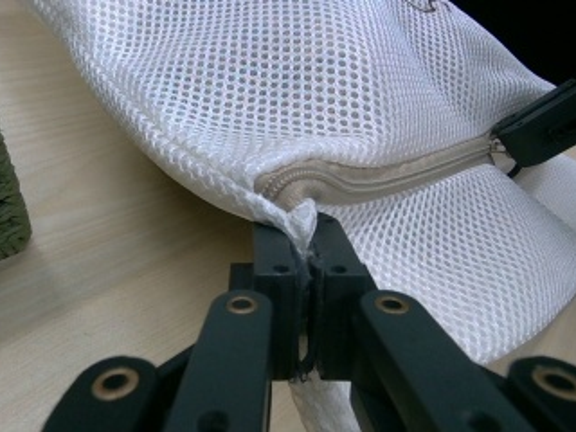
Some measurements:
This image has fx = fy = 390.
Q: Which one is more distant from the lens: pixel x=287, y=143 or pixel x=557, y=112?
A: Pixel x=557, y=112
Q: Distance from camera: which is greater, pixel x=27, y=60 or pixel x=279, y=54?
A: Pixel x=27, y=60
Q: Which of the two, pixel x=567, y=103 or pixel x=143, y=56, is further from the camera?
A: Pixel x=567, y=103
Q: Please estimate how far pixel x=287, y=143 lies from pixel x=557, y=112. Answer in metres.
A: ~0.14 meters
Q: Give me the range from the camera to pixel x=17, y=400. Answer in metres.
A: ~0.13 meters
Q: What's the distance between pixel x=27, y=60 and pixel x=567, y=103, in metres?
A: ~0.32 meters
